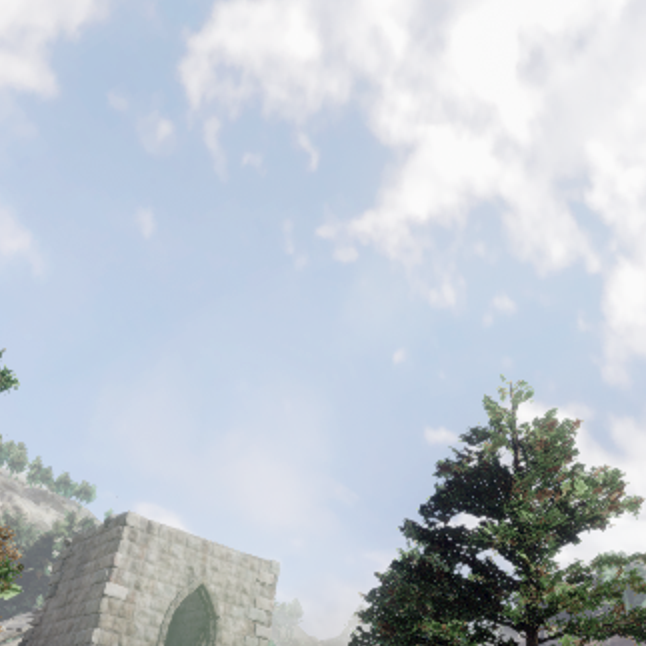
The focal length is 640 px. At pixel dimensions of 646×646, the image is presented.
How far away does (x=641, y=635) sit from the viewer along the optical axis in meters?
12.8

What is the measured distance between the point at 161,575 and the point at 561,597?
1209 cm

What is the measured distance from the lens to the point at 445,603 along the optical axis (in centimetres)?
1393

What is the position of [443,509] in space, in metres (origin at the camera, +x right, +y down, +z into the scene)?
(2.73, 4.31, 14.11)

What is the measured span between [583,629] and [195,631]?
50.5 feet

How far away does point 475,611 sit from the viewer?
1352 cm

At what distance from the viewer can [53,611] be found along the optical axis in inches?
771

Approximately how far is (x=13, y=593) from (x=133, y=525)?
13.8 meters

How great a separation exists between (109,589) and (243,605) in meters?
4.69

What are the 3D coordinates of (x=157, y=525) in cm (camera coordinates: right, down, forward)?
(-512, 639, 1943)

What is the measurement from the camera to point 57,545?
50.7 m

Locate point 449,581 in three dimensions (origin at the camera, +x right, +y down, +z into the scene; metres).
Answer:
(2.74, 5.68, 13.37)

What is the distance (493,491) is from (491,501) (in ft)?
1.35

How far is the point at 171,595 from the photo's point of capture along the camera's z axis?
18756 millimetres

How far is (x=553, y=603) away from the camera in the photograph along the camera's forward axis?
38.7 ft

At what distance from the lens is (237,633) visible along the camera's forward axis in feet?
64.6

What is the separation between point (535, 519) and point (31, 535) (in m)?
62.5

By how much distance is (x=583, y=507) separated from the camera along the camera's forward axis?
1450 centimetres
